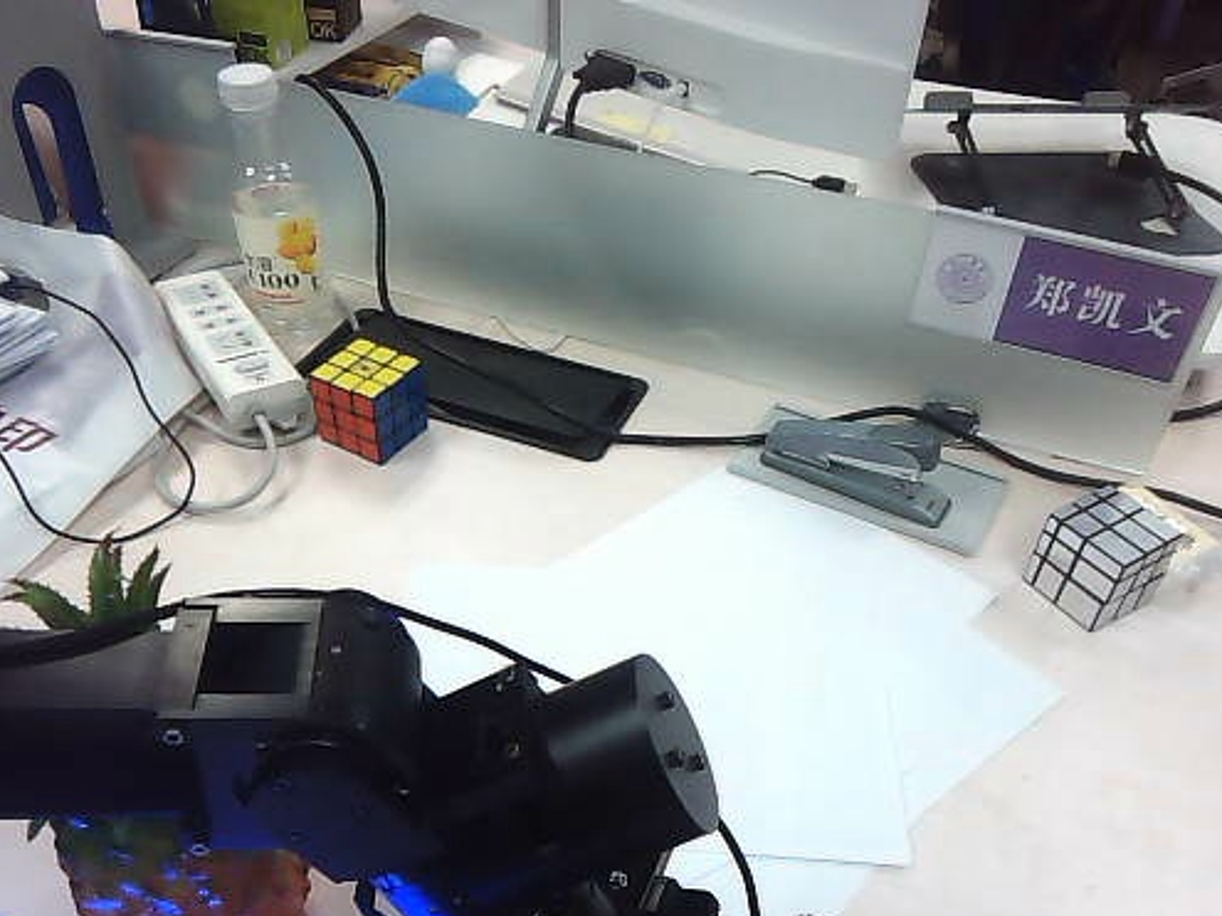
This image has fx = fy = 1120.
Let me check the distance from the name plate near (1075, 302) to the silver cube near (1104, 551). I need it in cm. Roughly is fine. Format: JSON Answer: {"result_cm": 18}
How wide is the silver cube near (1104, 551) where the fingers would close on it, in cm? Roughly is fine. Format: JSON Answer: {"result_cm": 8}
How far does the name plate near (1075, 302) lie from the point of view of this shot, in cm? Roughly is fine. Format: JSON Answer: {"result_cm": 75}
